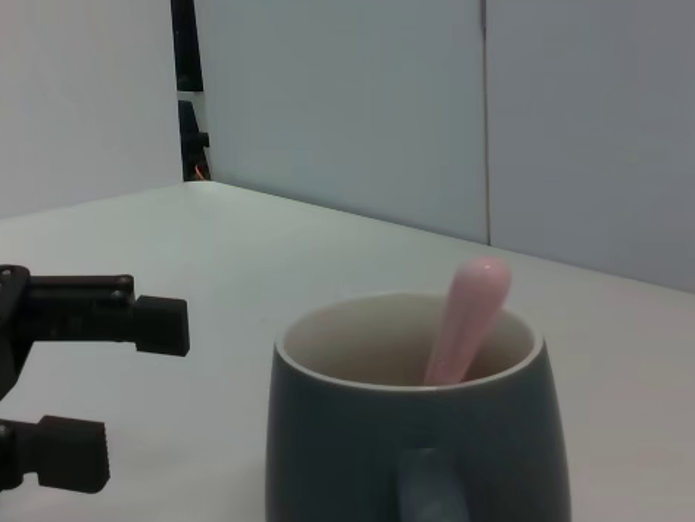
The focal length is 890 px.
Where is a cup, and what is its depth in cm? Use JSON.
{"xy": [417, 438], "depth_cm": 23.2}
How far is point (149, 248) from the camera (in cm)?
70.0
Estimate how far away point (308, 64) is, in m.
0.78
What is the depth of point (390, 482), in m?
0.23
